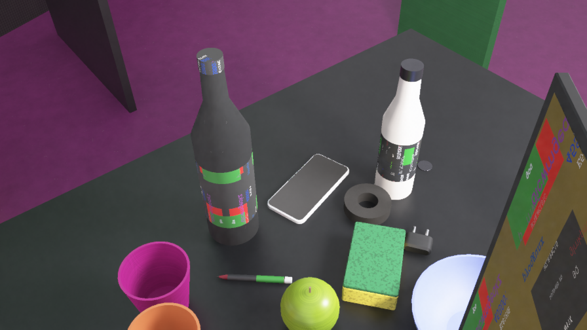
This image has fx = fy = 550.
Give me the direct distance from the bottle seen at (401, 133) to the sponge seen at (374, 266). In mm, please.
The sponge seen at (374, 266) lies at a distance from the bottle seen at (401, 133) of about 188 millimetres.
Give me the direct distance from the spot at (156, 213) to the spot at (474, 146). In mm, please.
The spot at (474, 146) lies at a distance from the spot at (156, 213) of about 546 millimetres.
Give me the direct distance from the spot at (546, 219) to the cup seen at (156, 275). In mm, please.
The cup seen at (156, 275) lies at a distance from the spot at (546, 219) of about 534 millimetres.
Give me the direct distance from the spot at (200, 42) to the spot at (297, 209). In mm, please.
The spot at (297, 209) lies at a distance from the spot at (200, 42) of about 2153 millimetres.
